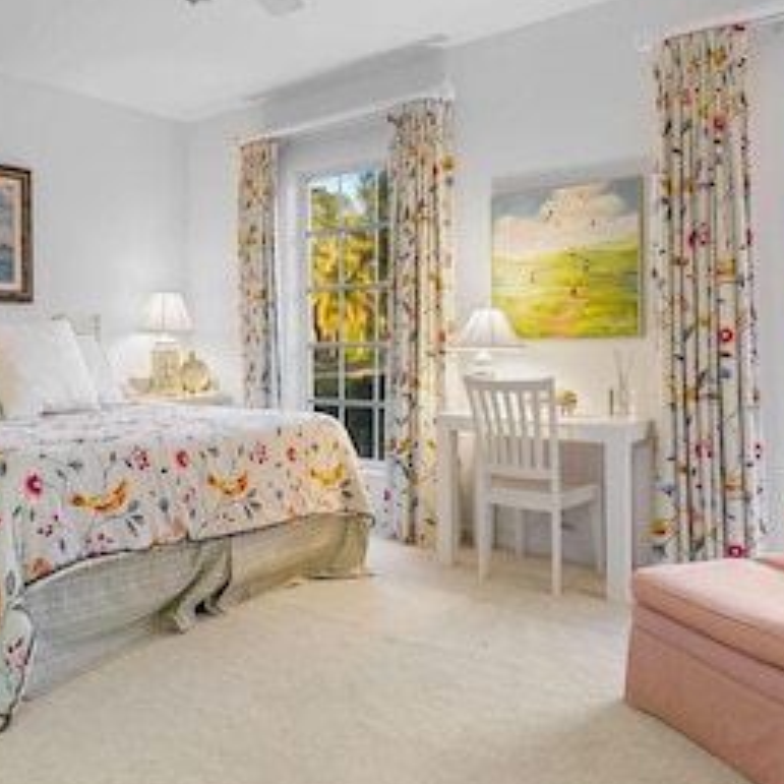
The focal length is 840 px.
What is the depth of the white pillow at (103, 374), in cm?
449.6
